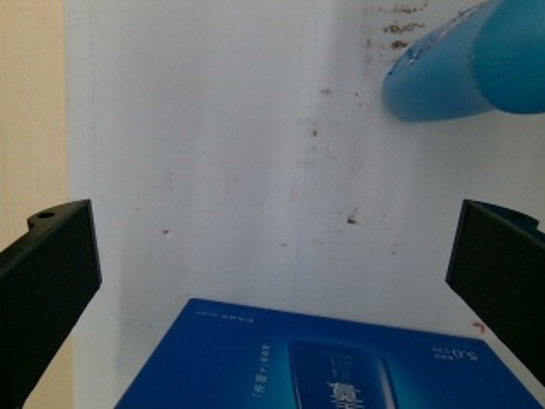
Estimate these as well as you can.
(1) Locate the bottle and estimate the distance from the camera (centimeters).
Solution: x=501, y=65, 13.2 cm
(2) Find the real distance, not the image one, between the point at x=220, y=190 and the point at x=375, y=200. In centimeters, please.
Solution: 12.4
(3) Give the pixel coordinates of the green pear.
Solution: Not in the image
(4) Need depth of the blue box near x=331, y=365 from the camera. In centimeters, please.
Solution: 24.8
